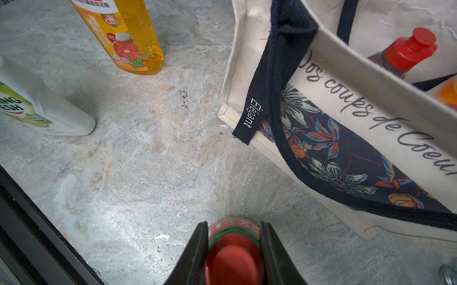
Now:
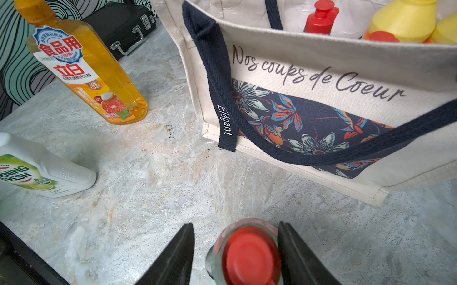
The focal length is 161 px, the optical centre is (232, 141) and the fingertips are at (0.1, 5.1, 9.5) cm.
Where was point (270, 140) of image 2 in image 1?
[292, 151]
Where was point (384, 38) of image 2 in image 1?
out of view
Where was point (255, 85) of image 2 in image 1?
[305, 97]
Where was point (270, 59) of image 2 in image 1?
[340, 79]
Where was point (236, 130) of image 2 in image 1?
[258, 125]
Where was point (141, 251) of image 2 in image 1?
[135, 217]
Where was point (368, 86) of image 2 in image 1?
[435, 153]
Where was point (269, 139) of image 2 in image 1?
[291, 150]
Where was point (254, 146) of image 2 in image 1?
[272, 149]
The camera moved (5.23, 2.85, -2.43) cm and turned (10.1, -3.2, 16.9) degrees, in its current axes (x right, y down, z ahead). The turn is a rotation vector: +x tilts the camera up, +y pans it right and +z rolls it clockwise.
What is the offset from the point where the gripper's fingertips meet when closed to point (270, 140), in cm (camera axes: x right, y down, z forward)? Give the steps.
In image 1: (292, 151)
Lens distortion: small
With the camera's turn undone = (292, 151) rotated by (-10.1, 3.2, -16.9) degrees = (308, 160)
Parallax in x = 308 - 270 = 38 px
Pixels from centre = 308 - 232 = 76 px
Depth = (focal length × move right - pixels from centre × move ahead) / parallax = (161 × 5.23 - 76 × (-2.43)) / 38 = (842.03 - (-184.68)) / 38 = 1026.71 / 38 = 27.0 cm
Right of the camera = (x - centre x) × depth / focal length = (270 - 232) × 27.0 / 161 = 6.4 cm
Down from the camera = (y - centre y) × depth / focal length = (140 - 141) × 27.0 / 161 = -0.2 cm
Offset = (right, down, depth) - fingertips = (6.4, -0.2, 27.0) - (0.1, 5.1, 9.5) = (6.3, -5.3, 17.5) cm
Between the fingers? no
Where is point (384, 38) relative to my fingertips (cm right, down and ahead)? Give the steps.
In image 1: out of view, so can't triangulate
Estimated depth ≈ 16.4 cm
Right of the camera ≈ 15.5 cm
Down from the camera ≈ -9.8 cm
Offset = (right, down, depth) - fingertips = (15.5, -9.8, 16.4) - (0.1, 5.1, 9.5) = (15.4, -14.9, 6.9) cm
Between the fingers? no
